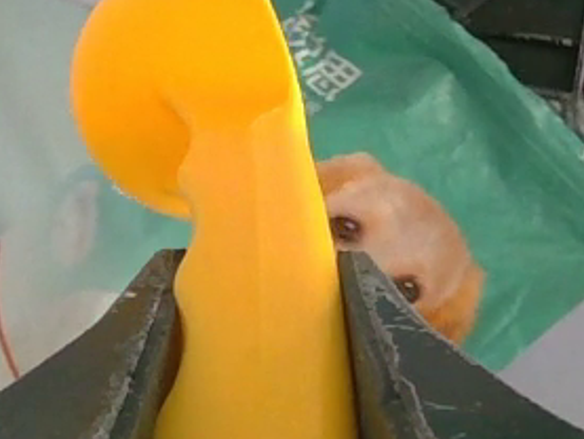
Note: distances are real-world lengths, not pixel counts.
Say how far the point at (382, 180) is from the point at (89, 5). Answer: Somewhere around 65.3 cm.
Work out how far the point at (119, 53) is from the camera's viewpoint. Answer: 18.4 cm from the camera.
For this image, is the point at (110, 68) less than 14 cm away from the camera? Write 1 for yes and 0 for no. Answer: 0
